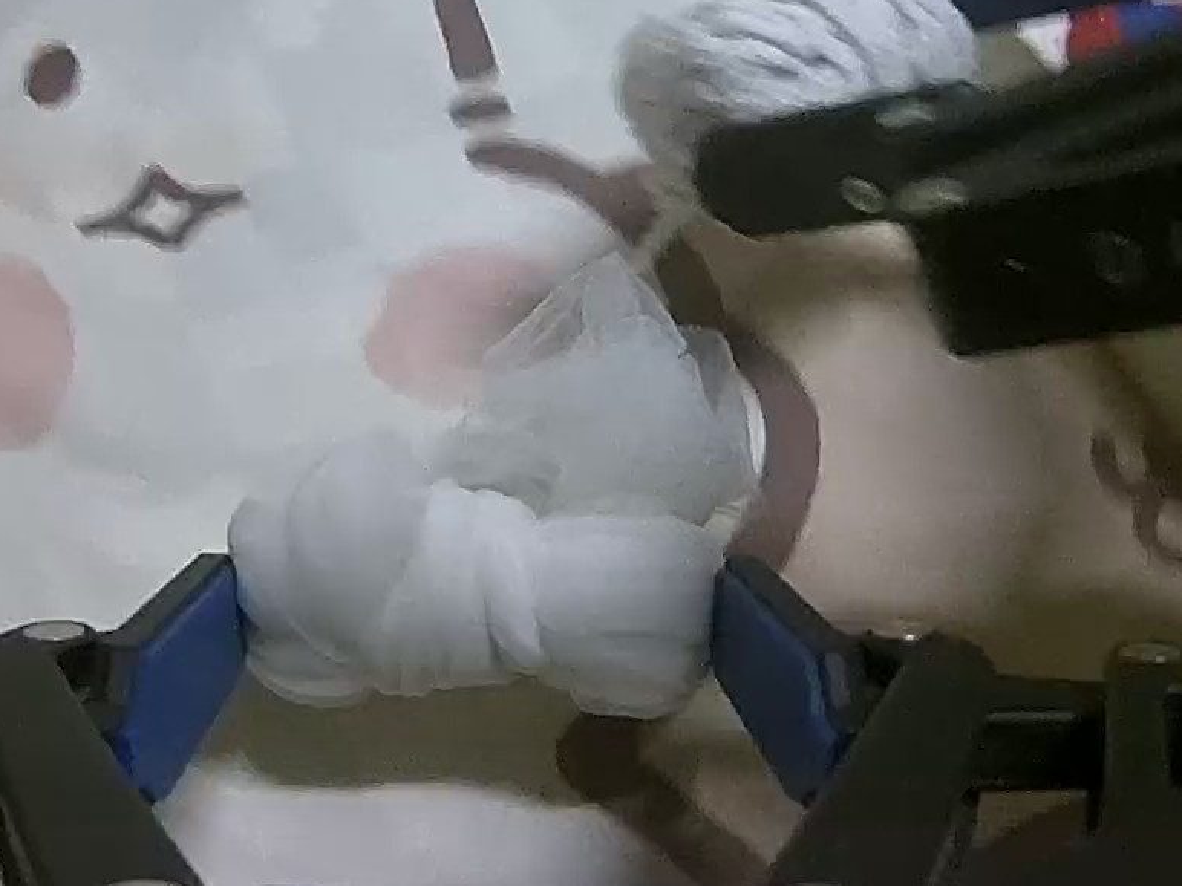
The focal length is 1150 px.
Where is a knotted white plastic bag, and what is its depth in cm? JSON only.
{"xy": [555, 539], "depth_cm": 14.4}
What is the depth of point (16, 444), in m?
0.206
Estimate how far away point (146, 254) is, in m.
0.240
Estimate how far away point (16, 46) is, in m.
0.276
